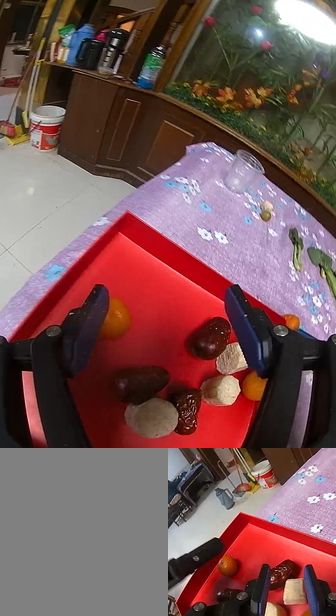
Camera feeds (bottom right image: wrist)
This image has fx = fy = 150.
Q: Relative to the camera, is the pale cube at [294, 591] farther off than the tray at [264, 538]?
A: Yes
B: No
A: B
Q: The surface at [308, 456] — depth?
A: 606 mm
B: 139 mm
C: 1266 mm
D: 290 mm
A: C
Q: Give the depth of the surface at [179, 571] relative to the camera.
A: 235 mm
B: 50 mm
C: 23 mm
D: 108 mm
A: D
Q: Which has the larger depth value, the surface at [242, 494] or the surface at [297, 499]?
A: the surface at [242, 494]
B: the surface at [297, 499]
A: A
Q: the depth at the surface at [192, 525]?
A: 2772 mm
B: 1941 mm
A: A
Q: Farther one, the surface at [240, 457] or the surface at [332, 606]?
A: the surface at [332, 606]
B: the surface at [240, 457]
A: B
